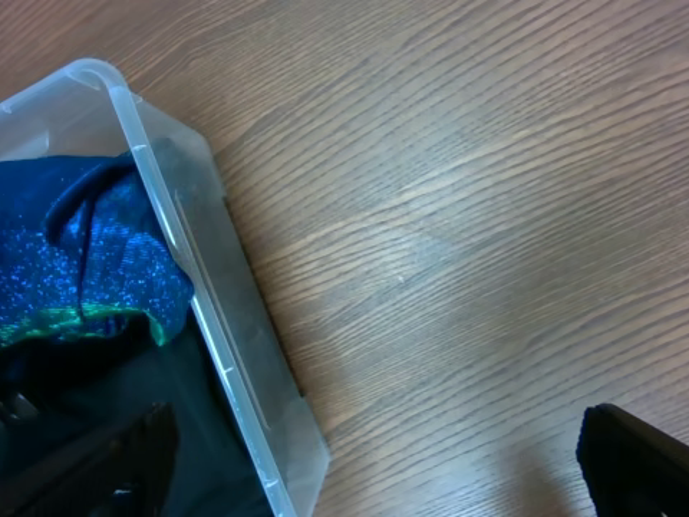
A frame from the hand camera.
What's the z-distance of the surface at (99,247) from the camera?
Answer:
It's 0.332 m away.
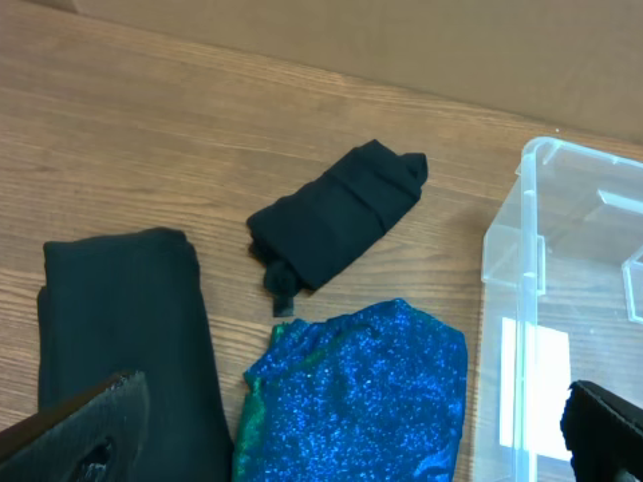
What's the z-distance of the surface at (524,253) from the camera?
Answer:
It's 0.325 m away.
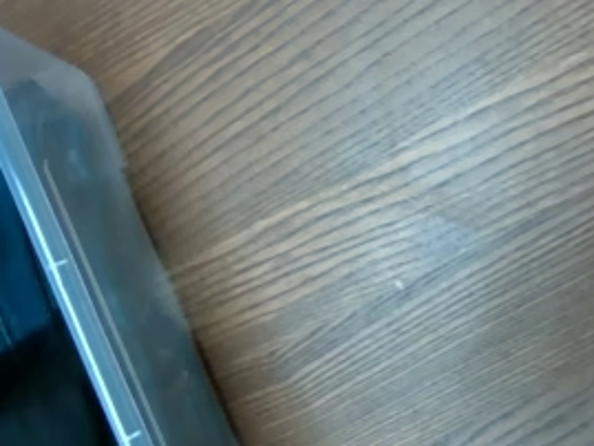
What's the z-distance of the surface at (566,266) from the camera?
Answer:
It's 0.390 m away.
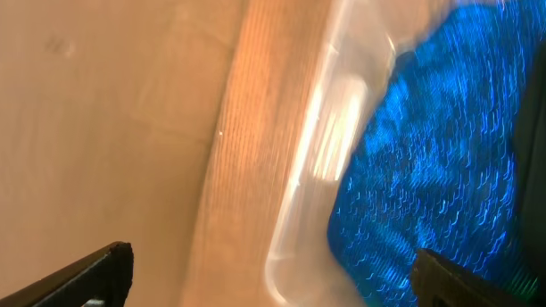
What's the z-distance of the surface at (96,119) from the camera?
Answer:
It's 0.301 m away.
